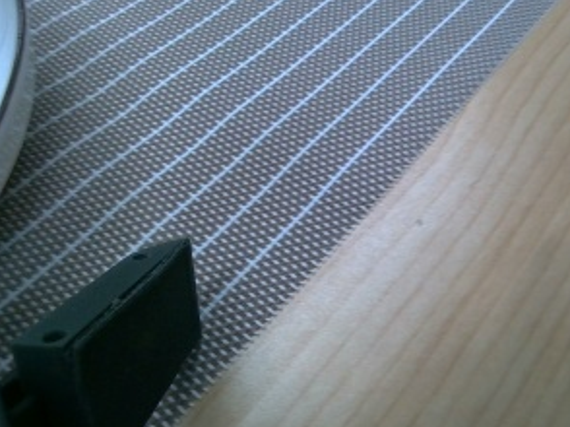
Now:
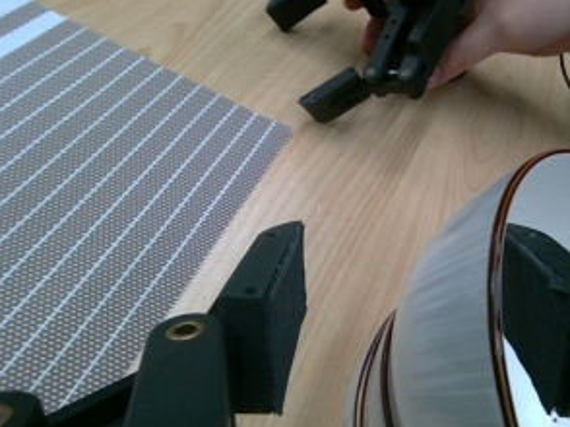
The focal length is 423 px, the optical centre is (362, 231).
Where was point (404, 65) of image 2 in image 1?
out of view
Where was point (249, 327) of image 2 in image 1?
on the gripper
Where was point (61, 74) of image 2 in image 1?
out of view
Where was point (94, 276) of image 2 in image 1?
[390, 36]
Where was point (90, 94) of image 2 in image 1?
out of view
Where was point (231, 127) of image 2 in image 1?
out of view
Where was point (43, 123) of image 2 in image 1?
out of view
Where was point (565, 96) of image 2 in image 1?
out of view
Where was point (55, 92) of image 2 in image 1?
out of view
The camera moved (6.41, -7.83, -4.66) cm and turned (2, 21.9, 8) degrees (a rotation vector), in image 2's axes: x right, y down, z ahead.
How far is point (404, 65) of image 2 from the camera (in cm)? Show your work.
Match in image 1: out of view, so can't triangulate
Estimated depth ≈ 23.0 cm
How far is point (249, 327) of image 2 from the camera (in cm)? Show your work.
Match in image 1: it moves with the camera, so can't triangulate
Estimated depth ≈ 7.3 cm
